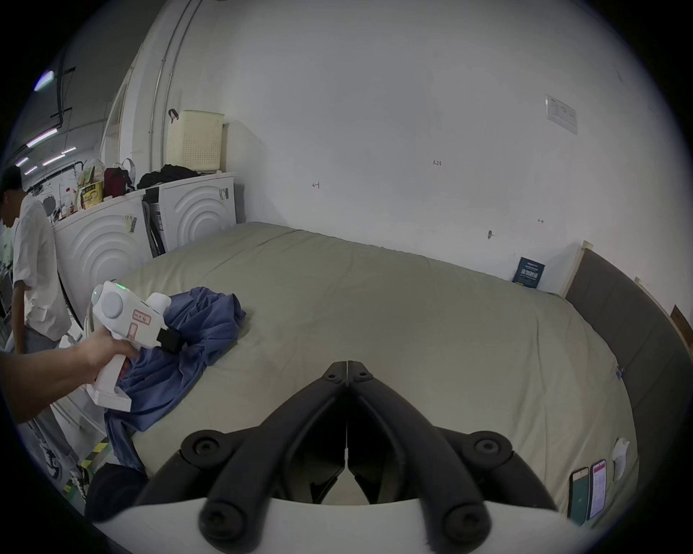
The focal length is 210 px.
Find a pale basket and give the pixel. Answer: (194, 137)
